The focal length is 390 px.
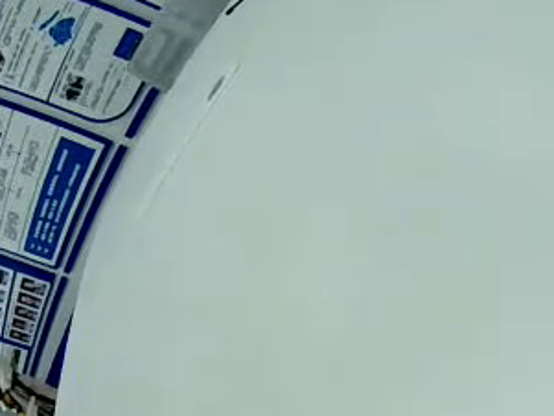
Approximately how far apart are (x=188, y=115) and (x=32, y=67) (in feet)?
6.19

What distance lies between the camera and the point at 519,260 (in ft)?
0.28

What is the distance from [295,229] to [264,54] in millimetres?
258

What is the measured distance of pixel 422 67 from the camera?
0.15m

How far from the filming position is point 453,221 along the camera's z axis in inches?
4.30

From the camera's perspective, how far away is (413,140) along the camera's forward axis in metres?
0.14

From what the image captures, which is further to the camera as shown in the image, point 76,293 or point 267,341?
point 76,293

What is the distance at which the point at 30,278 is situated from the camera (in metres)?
2.58

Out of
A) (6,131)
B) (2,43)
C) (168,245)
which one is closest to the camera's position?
(168,245)

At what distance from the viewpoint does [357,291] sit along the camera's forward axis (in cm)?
12.8

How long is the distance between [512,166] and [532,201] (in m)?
0.01

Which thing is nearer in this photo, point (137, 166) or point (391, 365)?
point (391, 365)

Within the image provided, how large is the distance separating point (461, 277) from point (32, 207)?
277.1 centimetres

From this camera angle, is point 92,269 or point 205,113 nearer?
point 205,113

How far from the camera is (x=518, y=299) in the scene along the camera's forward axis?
8.1 cm

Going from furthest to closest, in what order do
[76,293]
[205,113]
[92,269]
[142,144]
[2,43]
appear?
[76,293] → [2,43] → [142,144] → [92,269] → [205,113]

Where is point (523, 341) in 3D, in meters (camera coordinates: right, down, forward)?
(0.059, 0.027, 0.075)

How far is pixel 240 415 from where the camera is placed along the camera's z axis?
0.481ft

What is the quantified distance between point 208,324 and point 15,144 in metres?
2.45

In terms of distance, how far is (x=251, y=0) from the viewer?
63.5cm

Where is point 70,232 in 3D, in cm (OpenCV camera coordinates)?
(-144.8, 11.3, 249.1)

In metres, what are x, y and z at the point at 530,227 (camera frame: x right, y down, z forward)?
(0.066, 0.001, 0.087)

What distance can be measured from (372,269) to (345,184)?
4.7 centimetres
